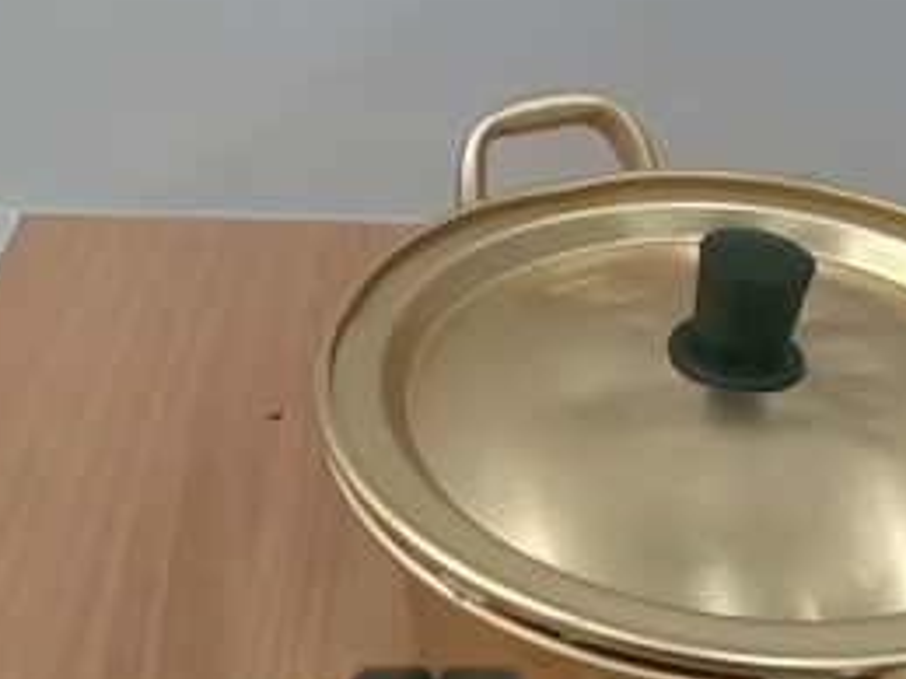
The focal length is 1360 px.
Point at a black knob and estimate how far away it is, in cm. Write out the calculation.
Location: (736, 341)
Endpoints: (732, 390), (750, 230)
Span in pixels = √((750 − 732)² + (390 − 230)²) = 161 px
Physical span ≈ 3.2 cm
Depth = focal length × physical span ÷ span in pixels = 1360 × 3.2 ÷ 161 = 27.0 cm
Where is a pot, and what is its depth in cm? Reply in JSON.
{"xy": [750, 460], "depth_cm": 25.1}
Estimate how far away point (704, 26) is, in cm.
44.6
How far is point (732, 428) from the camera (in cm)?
25.7
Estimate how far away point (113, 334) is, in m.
0.410
